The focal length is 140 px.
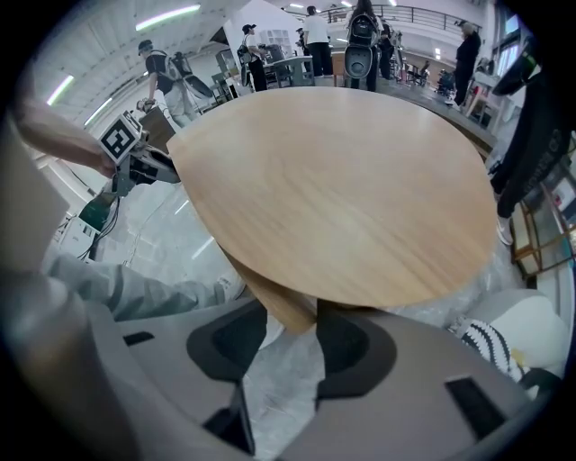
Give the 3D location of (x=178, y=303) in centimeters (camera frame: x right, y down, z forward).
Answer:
(-30.0, 19.6, 27.7)

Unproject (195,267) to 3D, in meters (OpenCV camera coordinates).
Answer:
(-0.476, 0.187, 0.590)

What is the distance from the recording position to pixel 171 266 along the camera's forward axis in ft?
2.074

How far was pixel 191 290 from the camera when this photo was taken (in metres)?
0.343

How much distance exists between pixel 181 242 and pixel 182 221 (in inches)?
6.72

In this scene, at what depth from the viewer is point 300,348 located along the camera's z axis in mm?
371

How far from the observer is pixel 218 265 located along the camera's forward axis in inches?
22.64

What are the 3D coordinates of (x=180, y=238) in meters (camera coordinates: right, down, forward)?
(-0.686, 0.047, 0.711)

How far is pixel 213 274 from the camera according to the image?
21.88 inches

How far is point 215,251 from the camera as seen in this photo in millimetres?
614

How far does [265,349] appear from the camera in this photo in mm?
377

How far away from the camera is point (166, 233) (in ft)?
2.537

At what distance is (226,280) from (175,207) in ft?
2.865

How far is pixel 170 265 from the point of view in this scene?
637 mm
